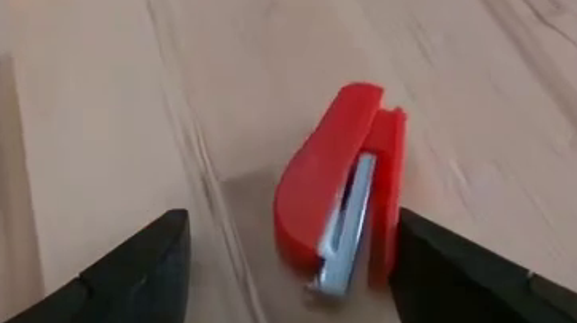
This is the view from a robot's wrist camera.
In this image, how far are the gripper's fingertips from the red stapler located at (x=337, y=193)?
0.5 inches
